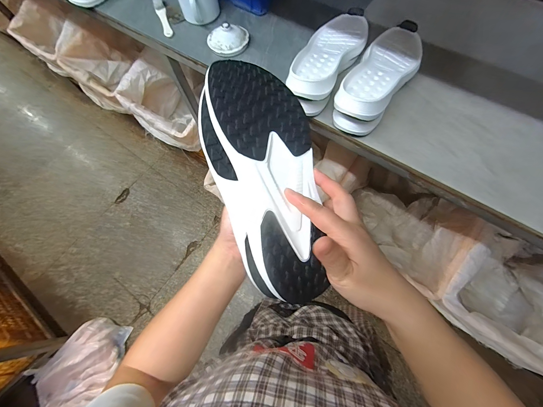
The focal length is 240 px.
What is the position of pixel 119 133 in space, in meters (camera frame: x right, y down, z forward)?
(-1.088, -0.499, 1.740)

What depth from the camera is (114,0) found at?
0.719 m

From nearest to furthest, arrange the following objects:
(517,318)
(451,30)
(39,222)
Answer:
(451,30)
(517,318)
(39,222)

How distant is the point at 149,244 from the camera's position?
1.513 metres

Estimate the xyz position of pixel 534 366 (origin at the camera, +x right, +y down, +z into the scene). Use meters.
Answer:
(0.781, 0.487, 0.723)

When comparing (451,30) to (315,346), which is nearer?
(315,346)

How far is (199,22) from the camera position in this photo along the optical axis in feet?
2.096

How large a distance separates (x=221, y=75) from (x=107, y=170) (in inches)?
70.00

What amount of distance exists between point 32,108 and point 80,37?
105.3cm

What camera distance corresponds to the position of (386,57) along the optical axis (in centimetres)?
52.1

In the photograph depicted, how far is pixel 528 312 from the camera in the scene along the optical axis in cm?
92.8

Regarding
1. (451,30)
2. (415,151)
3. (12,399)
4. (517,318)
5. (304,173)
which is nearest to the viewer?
(304,173)

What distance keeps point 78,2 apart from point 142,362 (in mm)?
972

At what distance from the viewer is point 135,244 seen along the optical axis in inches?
58.75

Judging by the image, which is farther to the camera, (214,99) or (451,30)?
(451,30)

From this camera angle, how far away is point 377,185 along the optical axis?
1.239m

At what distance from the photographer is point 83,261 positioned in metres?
1.461

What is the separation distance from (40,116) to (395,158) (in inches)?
100.50

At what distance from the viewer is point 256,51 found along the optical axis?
60.5 centimetres

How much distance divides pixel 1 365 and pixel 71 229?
0.685 m

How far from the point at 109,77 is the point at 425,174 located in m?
1.651

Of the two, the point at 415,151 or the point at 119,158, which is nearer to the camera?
the point at 415,151

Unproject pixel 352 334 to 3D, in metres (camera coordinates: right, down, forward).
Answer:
(0.132, 0.216, 0.399)
